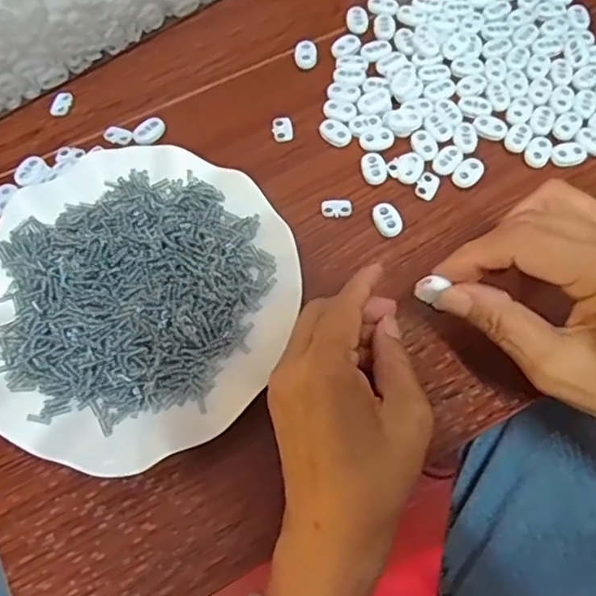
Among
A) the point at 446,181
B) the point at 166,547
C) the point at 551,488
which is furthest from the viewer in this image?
the point at 551,488

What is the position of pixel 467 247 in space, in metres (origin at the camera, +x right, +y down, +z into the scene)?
(0.076, -0.023, 0.265)

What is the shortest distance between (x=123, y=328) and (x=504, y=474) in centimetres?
29.3

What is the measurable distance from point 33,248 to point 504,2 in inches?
14.45

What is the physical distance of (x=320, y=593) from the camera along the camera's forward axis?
248 millimetres

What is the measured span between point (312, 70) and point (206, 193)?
13.3 cm

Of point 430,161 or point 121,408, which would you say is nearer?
point 121,408

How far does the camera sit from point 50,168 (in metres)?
0.38

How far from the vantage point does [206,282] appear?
332 millimetres

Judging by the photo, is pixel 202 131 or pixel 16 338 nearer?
pixel 16 338

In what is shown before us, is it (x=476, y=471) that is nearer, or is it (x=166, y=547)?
(x=166, y=547)

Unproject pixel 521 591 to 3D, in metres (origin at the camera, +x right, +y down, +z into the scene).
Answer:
(0.151, 0.199, 0.396)

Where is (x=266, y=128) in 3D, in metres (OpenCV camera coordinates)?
(-0.021, -0.114, 0.396)

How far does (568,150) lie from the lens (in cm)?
37.5

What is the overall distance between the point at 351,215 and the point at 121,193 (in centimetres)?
14.0

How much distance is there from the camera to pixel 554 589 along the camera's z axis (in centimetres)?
38.6

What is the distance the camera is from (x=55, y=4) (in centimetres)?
37.0

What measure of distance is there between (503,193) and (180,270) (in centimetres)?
20.5

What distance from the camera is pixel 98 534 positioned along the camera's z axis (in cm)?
29.5

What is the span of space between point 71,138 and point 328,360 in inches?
10.06

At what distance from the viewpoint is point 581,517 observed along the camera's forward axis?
39.7cm

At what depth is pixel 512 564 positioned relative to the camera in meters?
0.41

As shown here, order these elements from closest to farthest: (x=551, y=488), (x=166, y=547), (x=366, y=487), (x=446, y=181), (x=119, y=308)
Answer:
(x=366, y=487)
(x=166, y=547)
(x=119, y=308)
(x=446, y=181)
(x=551, y=488)
